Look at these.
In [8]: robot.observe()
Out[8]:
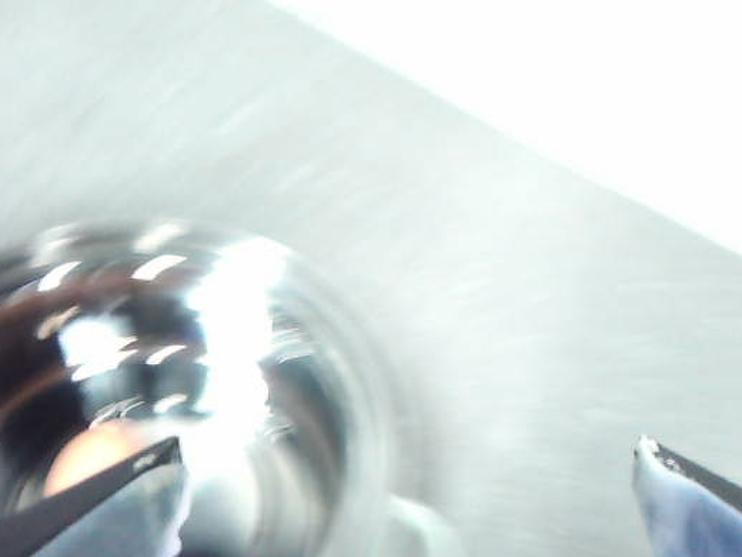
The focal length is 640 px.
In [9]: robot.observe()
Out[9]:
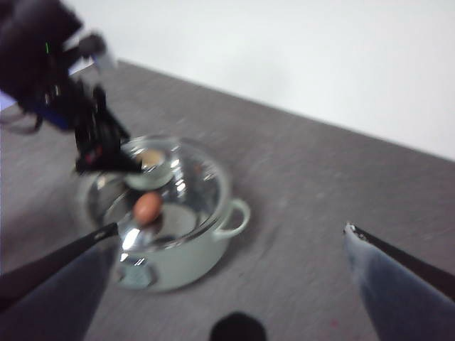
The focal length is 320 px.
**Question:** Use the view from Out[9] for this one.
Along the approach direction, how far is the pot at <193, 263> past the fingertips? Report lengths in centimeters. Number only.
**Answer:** 27

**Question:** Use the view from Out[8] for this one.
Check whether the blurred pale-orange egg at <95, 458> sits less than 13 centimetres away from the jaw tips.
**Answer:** No

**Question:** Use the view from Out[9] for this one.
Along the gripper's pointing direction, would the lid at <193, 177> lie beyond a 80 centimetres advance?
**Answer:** No

